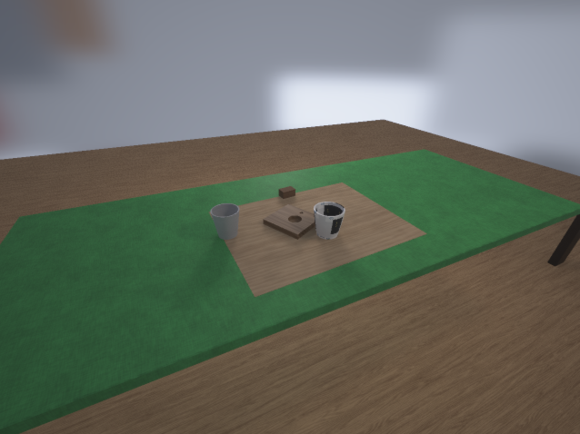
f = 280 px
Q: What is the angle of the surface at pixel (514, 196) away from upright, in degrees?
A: 90°
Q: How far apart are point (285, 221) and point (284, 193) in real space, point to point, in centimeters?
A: 18 centimetres
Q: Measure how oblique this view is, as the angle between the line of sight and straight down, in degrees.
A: 59°
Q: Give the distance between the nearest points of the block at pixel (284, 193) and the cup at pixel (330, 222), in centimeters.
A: 21 centimetres
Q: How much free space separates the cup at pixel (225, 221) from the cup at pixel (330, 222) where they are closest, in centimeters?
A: 20 centimetres
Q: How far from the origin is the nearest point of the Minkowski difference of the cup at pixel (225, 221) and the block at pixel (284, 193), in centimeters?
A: 23 centimetres
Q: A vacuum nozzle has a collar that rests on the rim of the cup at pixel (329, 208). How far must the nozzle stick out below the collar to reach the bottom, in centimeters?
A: 8 centimetres
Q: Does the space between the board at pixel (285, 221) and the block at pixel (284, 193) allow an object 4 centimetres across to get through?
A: Yes
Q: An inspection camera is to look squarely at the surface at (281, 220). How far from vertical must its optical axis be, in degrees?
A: 0°
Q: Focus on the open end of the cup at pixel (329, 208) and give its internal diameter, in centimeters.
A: 8 centimetres
